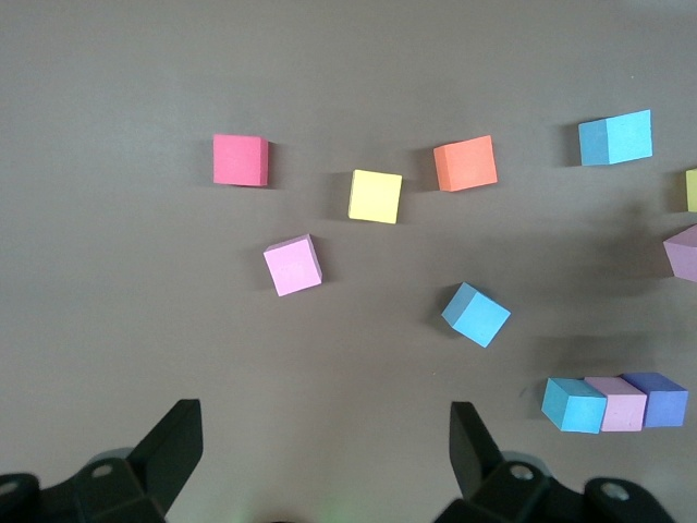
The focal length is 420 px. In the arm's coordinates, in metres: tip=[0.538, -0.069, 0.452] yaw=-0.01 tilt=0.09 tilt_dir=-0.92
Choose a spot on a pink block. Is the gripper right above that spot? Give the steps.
Pink block: pixel (241, 157)
Going straight down, the gripper lands at: (327, 259)
Gap right in the picture ~ -0.103 m
Gap up in the picture ~ 0.139 m
Picture right, in the arm's axes = (cos(yaw), sin(yaw)) = (cos(-0.01), sin(-0.01)) = (1.000, -0.010)
Picture up, in the arm's axes = (-sin(yaw), cos(yaw)) = (0.010, 1.000)
Move = gap right * picture right + gap up * picture up = -0.103 * (1.000, -0.010) + 0.139 * (0.010, 1.000) = (-0.102, 0.140) m
New position = tip + move = (0.538, -0.069) + (-0.102, 0.140) = (0.436, 0.071) m
Length of the move = sqrt((-0.102)**2 + 0.140**2) = 0.173 m
Lined up (within 0.02 m)? 0.173 >= 0.02, so no
